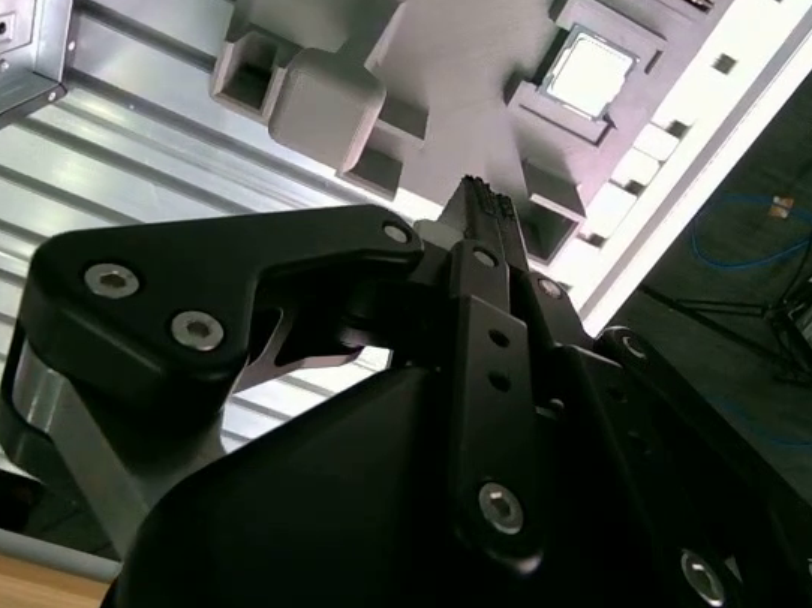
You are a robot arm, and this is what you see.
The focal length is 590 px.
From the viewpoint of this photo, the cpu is 29 centimeters away.
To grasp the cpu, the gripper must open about 4 centimeters.
